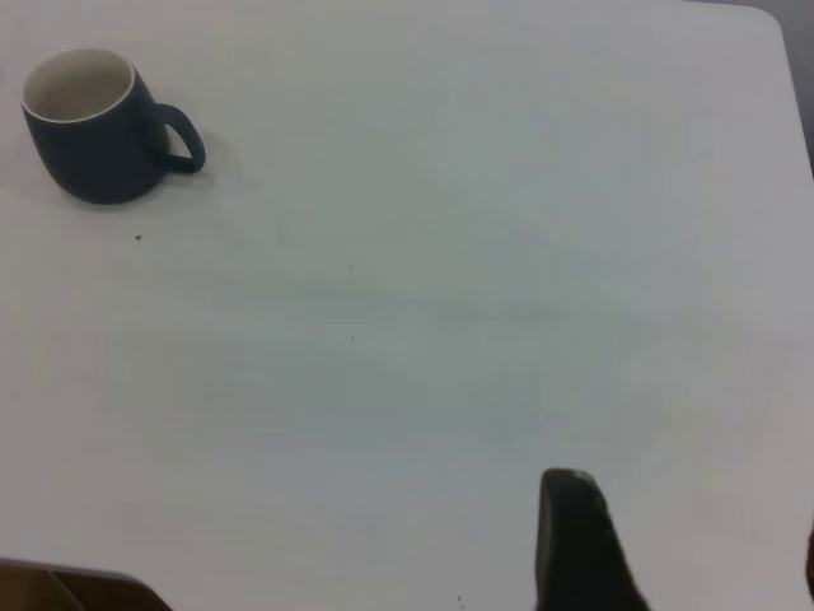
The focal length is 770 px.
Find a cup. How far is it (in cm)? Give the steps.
Location: (94, 120)
Edges: (39, 150), (153, 101)
Span in pixels = √((153 - 39)² + (150 - 101)²) = 124 px
Actual span ≈ 8.8 cm
Distance from the camera = focal length × actual span / span in pixels = 770 × 8.8 / 124 = 54.6 cm
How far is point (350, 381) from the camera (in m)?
0.52
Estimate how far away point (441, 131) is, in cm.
64.7
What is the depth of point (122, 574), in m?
0.45
